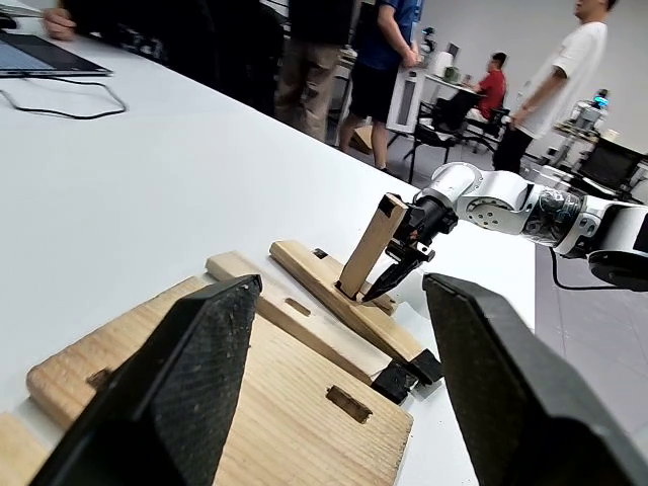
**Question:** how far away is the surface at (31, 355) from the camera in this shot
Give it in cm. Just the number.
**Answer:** 20.6

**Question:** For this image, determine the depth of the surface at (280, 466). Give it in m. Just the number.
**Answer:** 0.182

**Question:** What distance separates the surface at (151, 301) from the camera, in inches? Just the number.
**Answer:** 9.6

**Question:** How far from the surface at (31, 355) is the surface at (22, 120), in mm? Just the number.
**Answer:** 434

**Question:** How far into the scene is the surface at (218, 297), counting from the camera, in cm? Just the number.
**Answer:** 7.3

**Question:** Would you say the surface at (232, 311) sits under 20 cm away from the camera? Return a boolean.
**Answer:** True

